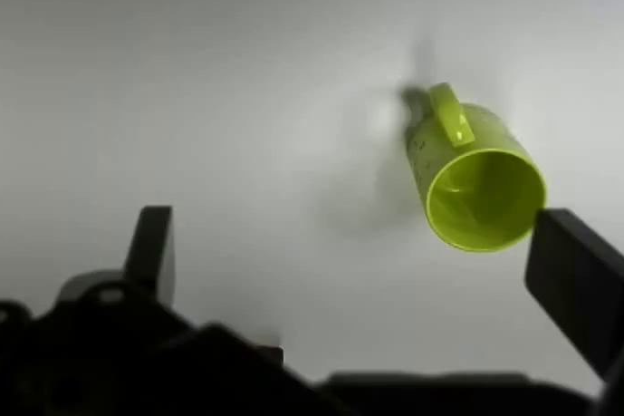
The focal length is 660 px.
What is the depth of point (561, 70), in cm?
53.1
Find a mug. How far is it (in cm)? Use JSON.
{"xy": [475, 185], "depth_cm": 55.4}
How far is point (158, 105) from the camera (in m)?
0.58
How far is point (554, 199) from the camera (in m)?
0.58
